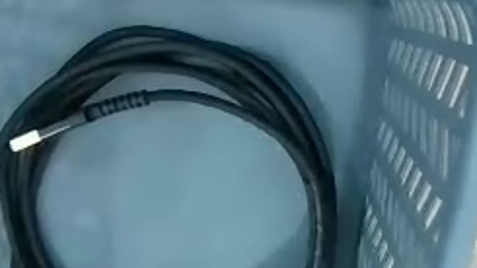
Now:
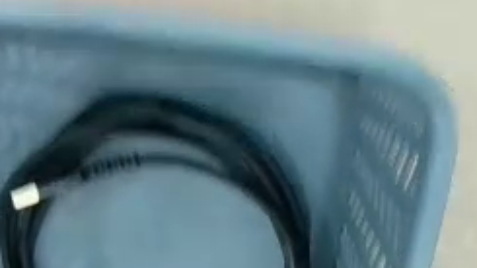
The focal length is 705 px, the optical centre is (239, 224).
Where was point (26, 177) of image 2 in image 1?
[25, 123]
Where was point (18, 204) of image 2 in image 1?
[17, 147]
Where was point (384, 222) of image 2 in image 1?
[427, 147]
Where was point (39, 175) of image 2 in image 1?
[40, 120]
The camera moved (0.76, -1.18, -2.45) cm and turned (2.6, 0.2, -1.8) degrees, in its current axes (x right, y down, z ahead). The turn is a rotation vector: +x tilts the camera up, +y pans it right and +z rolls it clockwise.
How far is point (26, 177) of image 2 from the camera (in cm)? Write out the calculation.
In image 1: (25, 123)
Lens distortion: too large to triangulate
Depth by eye ≈ 30.8 cm
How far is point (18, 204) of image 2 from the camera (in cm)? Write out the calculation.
In image 1: (17, 147)
Lens distortion: too large to triangulate
Depth by eye ≈ 31.1 cm
